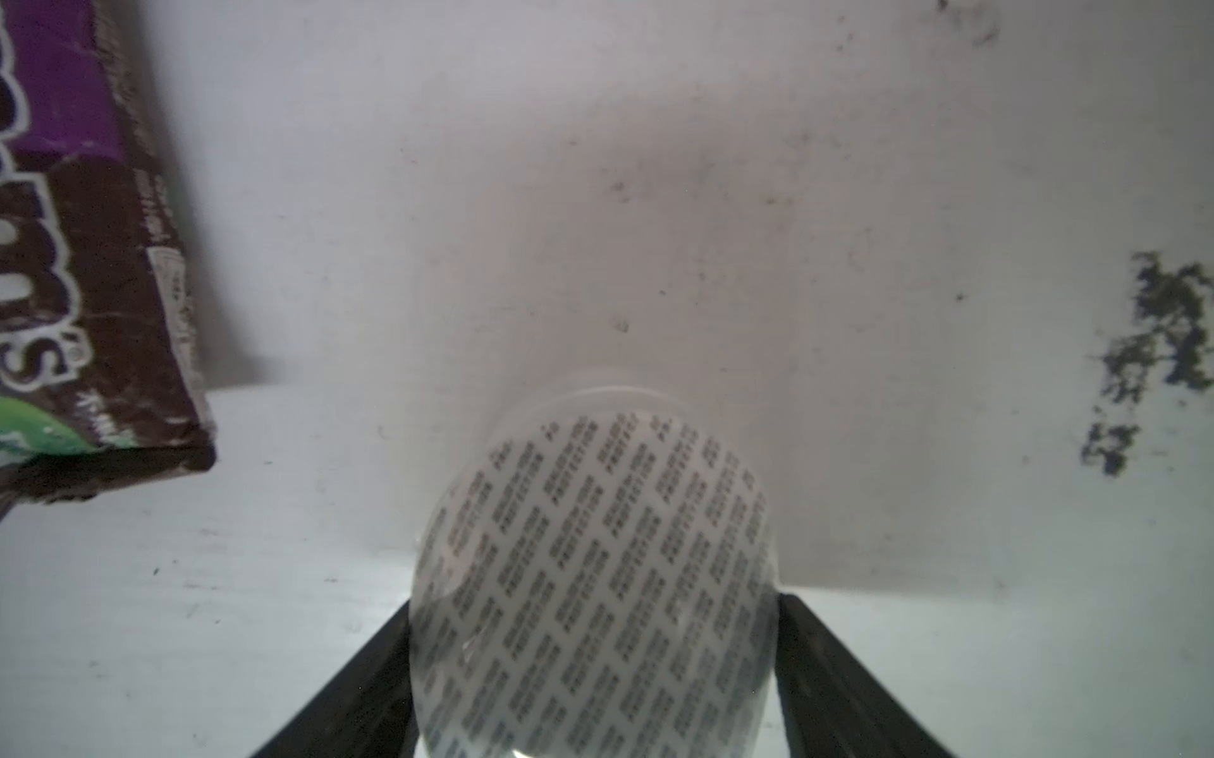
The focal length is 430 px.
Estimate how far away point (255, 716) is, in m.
0.115
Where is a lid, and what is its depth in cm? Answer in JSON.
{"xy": [598, 590], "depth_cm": 7.3}
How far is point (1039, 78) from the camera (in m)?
0.089
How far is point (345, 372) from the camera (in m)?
0.100
